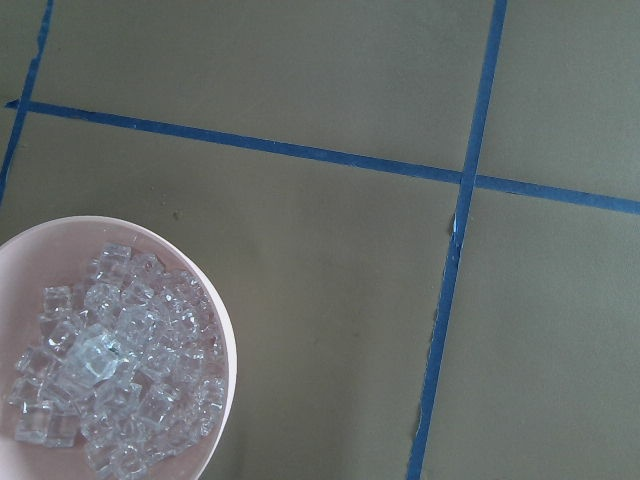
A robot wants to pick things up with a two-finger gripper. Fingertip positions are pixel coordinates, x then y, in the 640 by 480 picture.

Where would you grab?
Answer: [[85, 314], [123, 388]]

